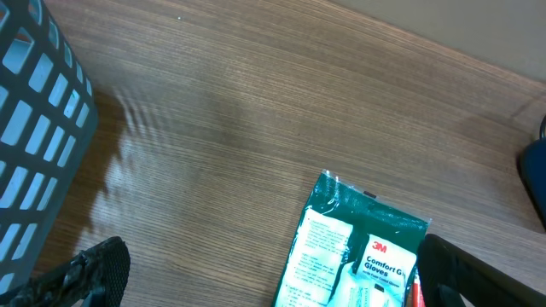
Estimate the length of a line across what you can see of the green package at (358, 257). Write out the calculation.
Real size ≈ 13.3 cm
Opposite edges: (294, 236), (413, 275)
Size in the image = √((413 − 294)² + (275 − 236)²) = 125 px
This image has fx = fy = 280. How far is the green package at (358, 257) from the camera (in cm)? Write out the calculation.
Distance = focal length × real size / size in the image = 280 × 13.3 / 125 = 29.8 cm
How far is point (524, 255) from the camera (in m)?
0.33
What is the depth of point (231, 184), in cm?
29.9
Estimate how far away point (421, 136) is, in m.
0.36
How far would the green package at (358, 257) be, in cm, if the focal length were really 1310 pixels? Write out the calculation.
Distance = focal length × real size / size in the image = 1310 × 13.3 / 125 = 139.4 cm
